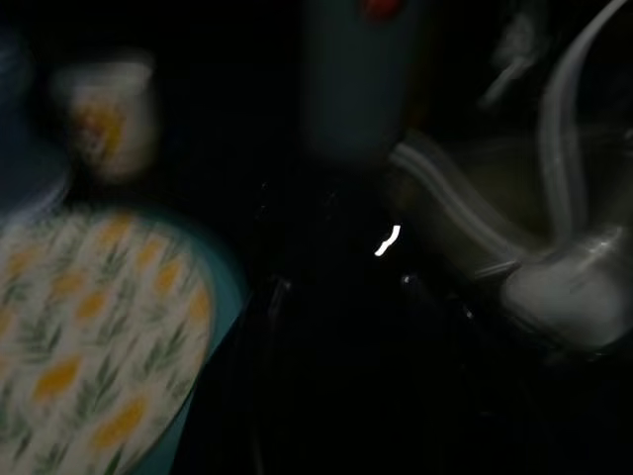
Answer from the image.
| distance camera to pixel (97, 418) | 162 mm. |
| distance camera to pixel (7, 263) | 232 mm. |
| distance camera to pixel (416, 14) | 398 mm. |
| distance camera to pixel (95, 244) | 244 mm. |
